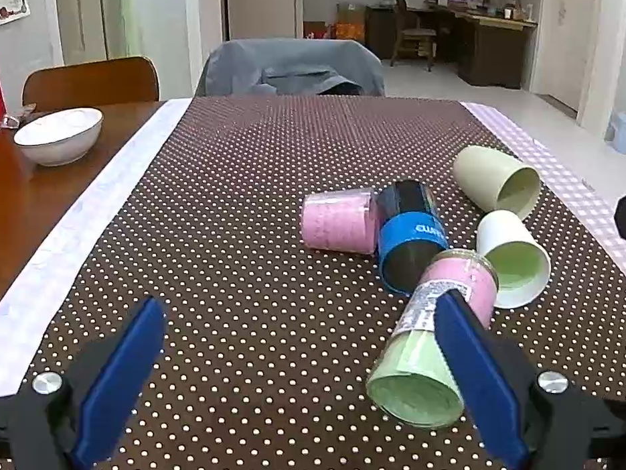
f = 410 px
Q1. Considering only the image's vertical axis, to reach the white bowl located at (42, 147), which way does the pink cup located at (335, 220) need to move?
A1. Up.

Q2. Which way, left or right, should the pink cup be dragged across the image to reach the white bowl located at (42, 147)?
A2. Left.

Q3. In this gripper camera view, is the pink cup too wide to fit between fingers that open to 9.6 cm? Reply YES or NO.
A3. NO.

